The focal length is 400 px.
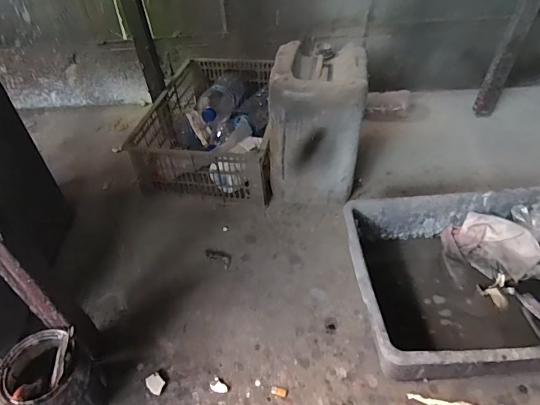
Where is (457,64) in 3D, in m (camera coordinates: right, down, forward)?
(0.573, -0.423, 1.240)

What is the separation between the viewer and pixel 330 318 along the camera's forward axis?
0.712 meters

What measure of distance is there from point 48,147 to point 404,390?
1080 millimetres

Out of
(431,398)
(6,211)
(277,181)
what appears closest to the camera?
(6,211)

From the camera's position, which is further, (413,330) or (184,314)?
(184,314)

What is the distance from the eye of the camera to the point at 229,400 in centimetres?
62.4

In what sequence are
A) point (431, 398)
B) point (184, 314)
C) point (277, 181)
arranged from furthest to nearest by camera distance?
point (277, 181), point (184, 314), point (431, 398)

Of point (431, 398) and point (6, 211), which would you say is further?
point (431, 398)

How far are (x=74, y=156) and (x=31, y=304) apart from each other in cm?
63.4

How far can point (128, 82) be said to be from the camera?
4.055 ft

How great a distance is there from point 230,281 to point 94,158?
562 mm

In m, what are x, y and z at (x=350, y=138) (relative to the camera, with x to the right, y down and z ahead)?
(0.153, -0.122, 0.771)

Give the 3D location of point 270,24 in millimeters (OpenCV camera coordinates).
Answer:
(1, -481, 1085)

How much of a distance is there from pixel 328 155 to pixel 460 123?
0.511 m

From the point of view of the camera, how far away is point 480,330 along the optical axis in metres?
0.654

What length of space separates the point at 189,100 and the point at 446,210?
0.792 m

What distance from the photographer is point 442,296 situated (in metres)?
0.699

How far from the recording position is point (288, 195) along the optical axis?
35.33 inches

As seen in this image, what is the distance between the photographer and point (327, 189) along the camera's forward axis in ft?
2.839

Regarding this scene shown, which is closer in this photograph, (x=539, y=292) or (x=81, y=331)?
(x=81, y=331)

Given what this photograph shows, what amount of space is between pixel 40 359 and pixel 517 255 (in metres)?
0.804

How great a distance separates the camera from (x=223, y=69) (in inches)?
46.34

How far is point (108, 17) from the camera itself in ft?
3.617
